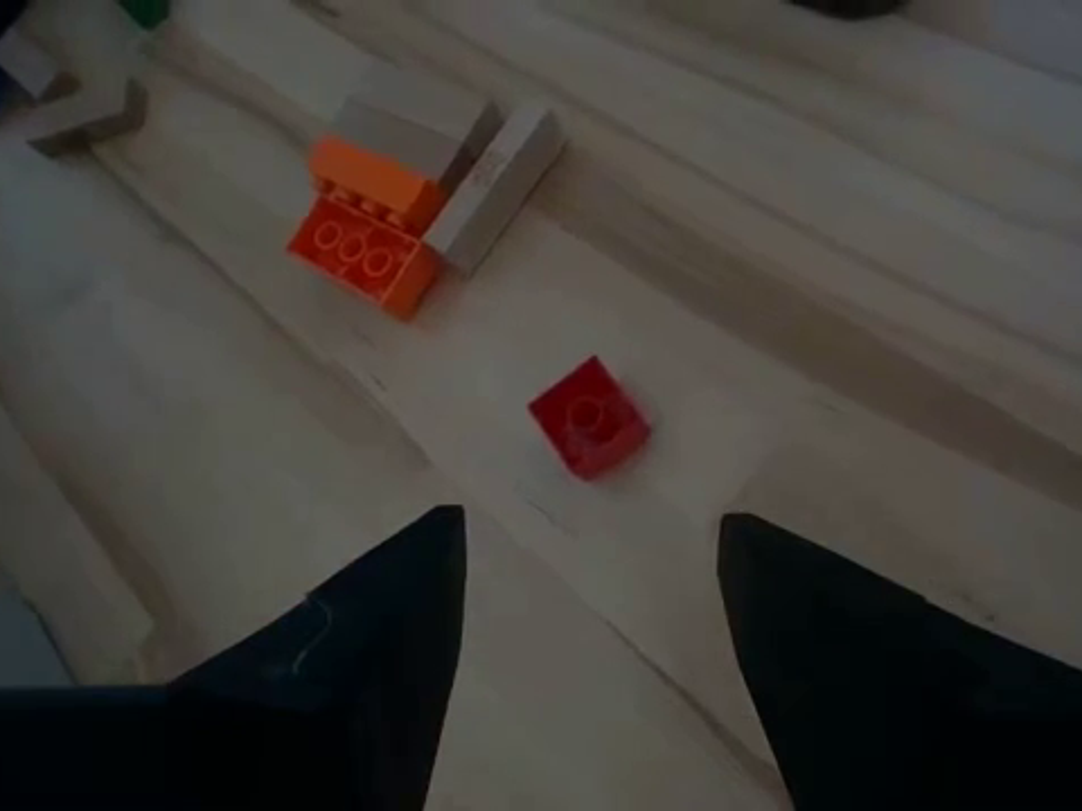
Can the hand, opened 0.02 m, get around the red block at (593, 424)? Nope.
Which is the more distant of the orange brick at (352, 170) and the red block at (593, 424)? The orange brick.
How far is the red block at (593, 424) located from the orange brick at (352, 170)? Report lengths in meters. 0.161 m.
